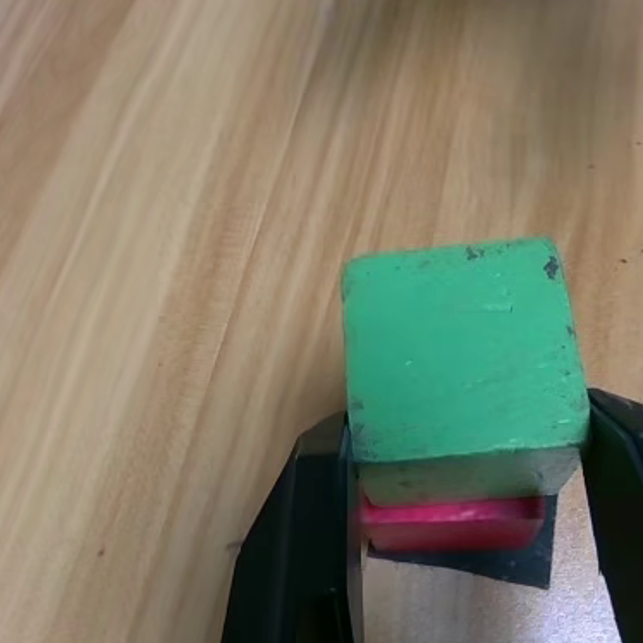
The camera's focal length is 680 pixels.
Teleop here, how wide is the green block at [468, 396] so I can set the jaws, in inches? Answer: It's about 1.6 in across.
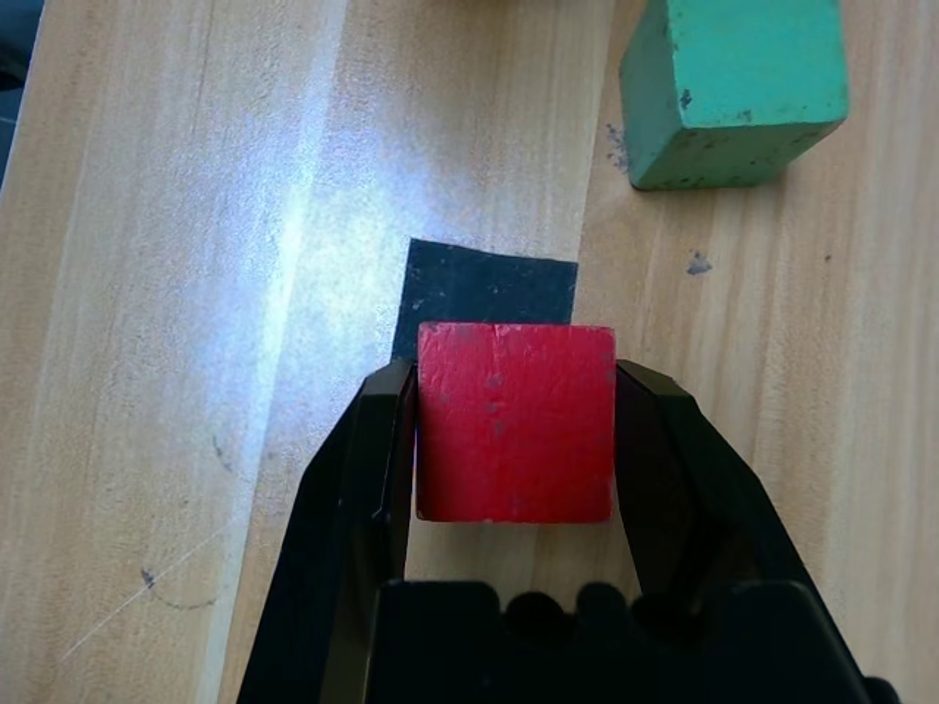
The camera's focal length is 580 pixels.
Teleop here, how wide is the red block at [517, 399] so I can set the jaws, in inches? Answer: It's about 1.6 in across.
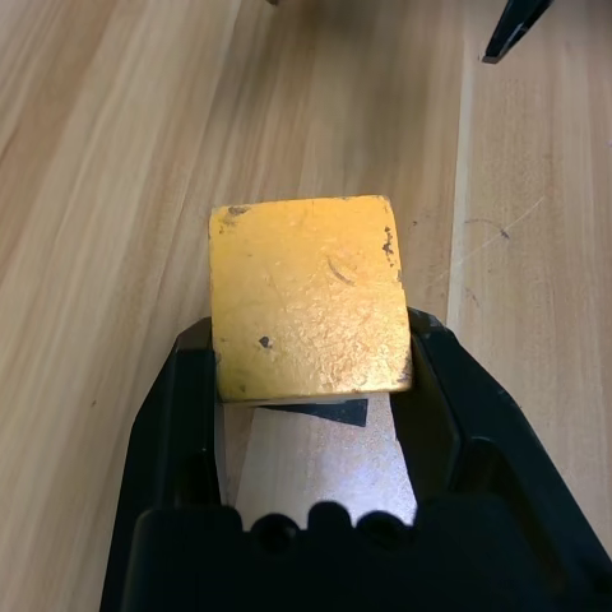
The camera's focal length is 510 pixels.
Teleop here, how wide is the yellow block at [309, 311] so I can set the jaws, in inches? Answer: It's about 1.7 in across.
